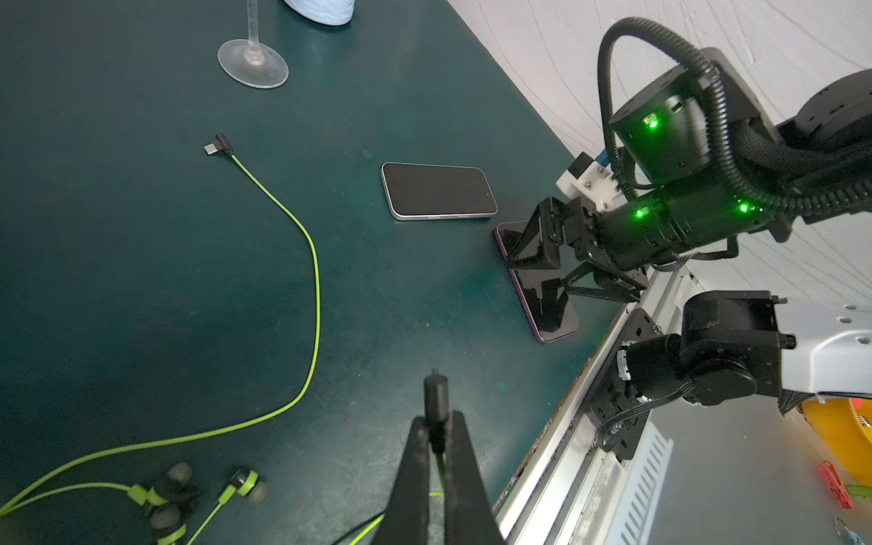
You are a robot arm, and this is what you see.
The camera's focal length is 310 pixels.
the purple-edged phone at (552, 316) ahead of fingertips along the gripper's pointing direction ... 237 millimetres
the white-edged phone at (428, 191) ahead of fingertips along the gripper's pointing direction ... 303 millimetres
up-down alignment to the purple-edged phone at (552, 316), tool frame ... 131 millimetres down
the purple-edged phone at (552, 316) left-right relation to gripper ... right
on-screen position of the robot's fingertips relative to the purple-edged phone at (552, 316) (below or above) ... below
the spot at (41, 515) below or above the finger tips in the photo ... below
